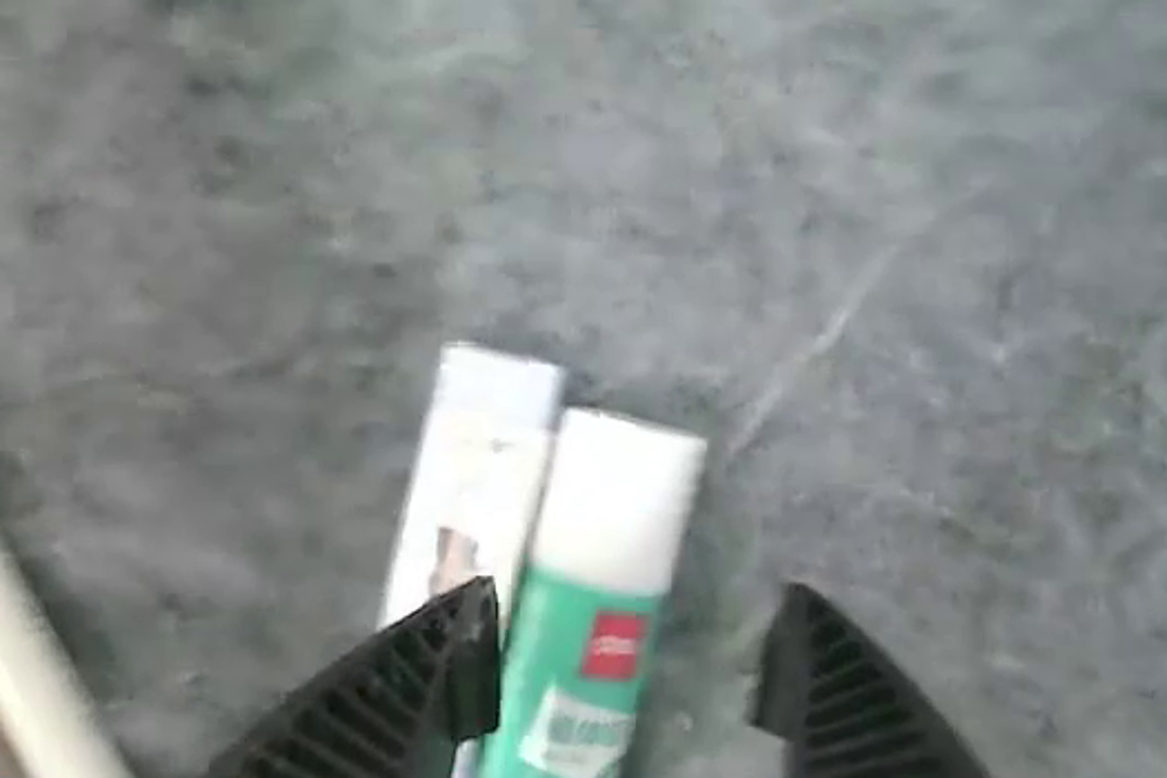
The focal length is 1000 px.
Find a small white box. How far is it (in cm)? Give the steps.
Pixel: (487, 434)
Edge pixels: (410, 480), (535, 511)
Apparent span = sqrt((535 - 410)**2 + (511 - 480)**2) = 129 px
Physical span ~ 2.0 cm
Distance = focal length * physical span / apparent span = 1000 * 2.0 / 129 = 15.5 cm
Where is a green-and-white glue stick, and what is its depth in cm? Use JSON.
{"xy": [621, 485], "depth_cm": 13.6}
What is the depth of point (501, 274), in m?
0.149
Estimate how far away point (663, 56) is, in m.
0.148
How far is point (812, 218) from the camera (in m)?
0.150
